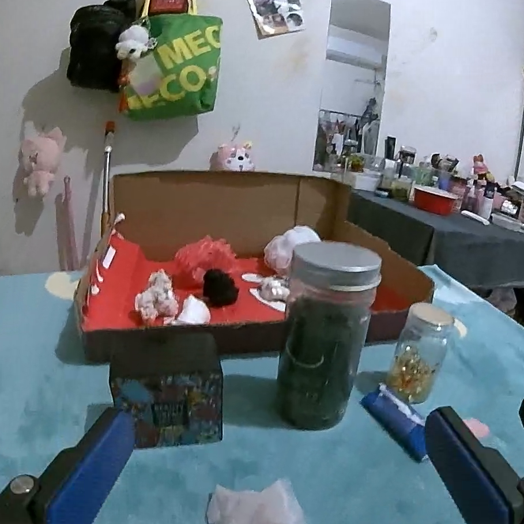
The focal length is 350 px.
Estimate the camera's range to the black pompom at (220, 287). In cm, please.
39 cm
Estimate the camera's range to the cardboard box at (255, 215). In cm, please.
53 cm
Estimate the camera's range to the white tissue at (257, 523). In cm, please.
16 cm
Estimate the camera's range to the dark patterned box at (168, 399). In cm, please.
20 cm
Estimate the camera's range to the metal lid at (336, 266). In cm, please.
20 cm
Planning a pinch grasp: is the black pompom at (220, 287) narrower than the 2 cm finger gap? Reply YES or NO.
NO
